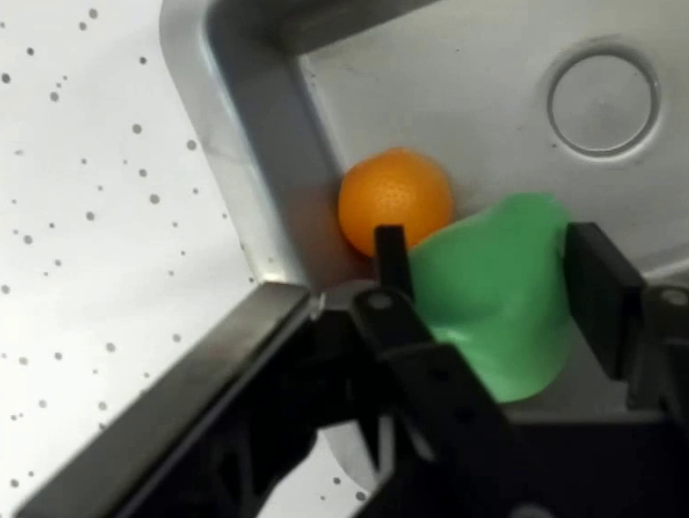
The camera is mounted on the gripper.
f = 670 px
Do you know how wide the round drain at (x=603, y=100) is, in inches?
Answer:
1.5 in
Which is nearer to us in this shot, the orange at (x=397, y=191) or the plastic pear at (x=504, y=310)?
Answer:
the plastic pear
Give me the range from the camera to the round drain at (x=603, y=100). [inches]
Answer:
9.2 in
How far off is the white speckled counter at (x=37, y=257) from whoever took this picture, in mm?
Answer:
218 mm
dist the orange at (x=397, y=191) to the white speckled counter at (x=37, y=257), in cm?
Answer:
11.9 cm
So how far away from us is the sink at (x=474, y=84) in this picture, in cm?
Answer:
23.9 cm
